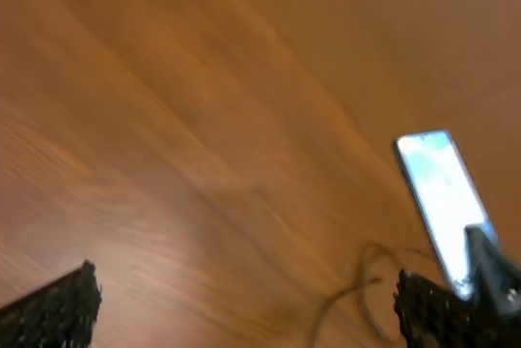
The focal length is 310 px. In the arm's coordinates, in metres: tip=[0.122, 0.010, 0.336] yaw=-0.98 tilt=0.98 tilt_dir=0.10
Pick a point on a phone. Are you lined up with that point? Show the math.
Phone: pixel (451, 208)
Where the gripper would land, going straight down: (73, 290)
Error right in the picture ≈ 0.280 m
Error up in the picture ≈ 0.080 m
Picture right, in the arm's axes = (cos(yaw), sin(yaw)) = (cos(-0.98), sin(-0.98)) = (0.557, -0.830)
Picture up, in the arm's axes = (-sin(yaw), cos(yaw)) = (0.830, 0.557)
Move = error right · picture right + error up · picture up = 0.280 · (0.557, -0.830) + 0.080 · (0.830, 0.557) = (0.222, -0.188) m
Goal = tip + move = (0.122, 0.010) + (0.222, -0.188) = (0.344, -0.178) m
Distance to move = √(0.222² + (-0.188)²) = 0.291 m
Lined up (within 0.02 m)? 0.291 ≥ 0.02, so no
